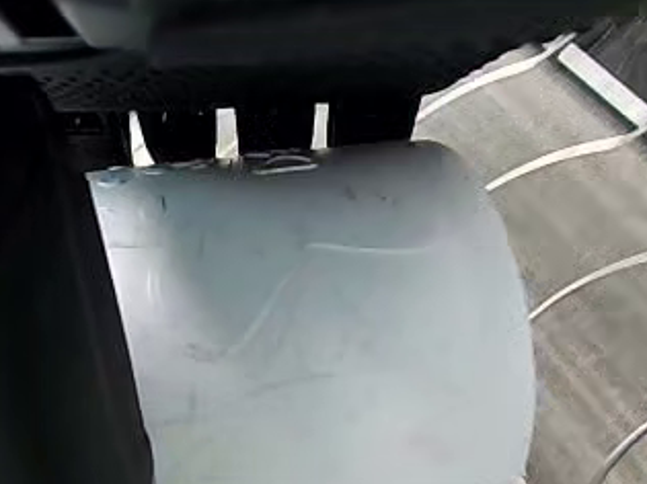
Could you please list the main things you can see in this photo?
A pale curved object, white wires, dark gripper parts and a grey surface

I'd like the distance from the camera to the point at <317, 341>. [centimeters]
8.7

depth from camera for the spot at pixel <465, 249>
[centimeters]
9.6

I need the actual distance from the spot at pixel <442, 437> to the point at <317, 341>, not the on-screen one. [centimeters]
2.4

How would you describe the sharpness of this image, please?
Rather soft and blurry

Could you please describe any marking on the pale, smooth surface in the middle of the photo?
It has a thin, light, bent line running across it, along with a few faint dark scuffs.

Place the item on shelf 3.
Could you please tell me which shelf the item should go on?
Shelf 3

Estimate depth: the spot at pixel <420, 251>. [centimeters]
9.4

